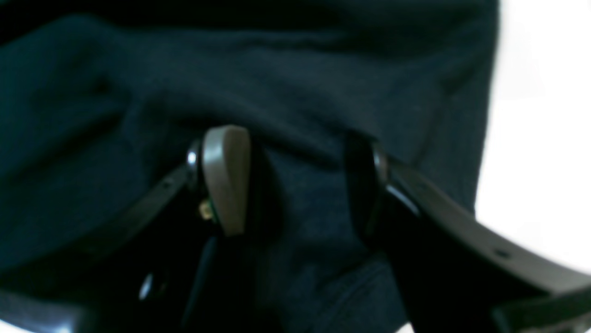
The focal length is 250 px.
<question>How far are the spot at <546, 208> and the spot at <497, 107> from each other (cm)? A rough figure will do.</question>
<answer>roughly 5 cm</answer>
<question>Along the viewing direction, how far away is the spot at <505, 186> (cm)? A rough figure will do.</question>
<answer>roughly 11 cm</answer>
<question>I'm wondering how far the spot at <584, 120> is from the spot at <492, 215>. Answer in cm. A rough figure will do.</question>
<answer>roughly 7 cm</answer>
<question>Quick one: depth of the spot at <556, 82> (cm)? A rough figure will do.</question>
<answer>roughly 12 cm</answer>
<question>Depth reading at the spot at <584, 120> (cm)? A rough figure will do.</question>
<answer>roughly 12 cm</answer>
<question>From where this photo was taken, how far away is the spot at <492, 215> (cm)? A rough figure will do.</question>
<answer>roughly 11 cm</answer>
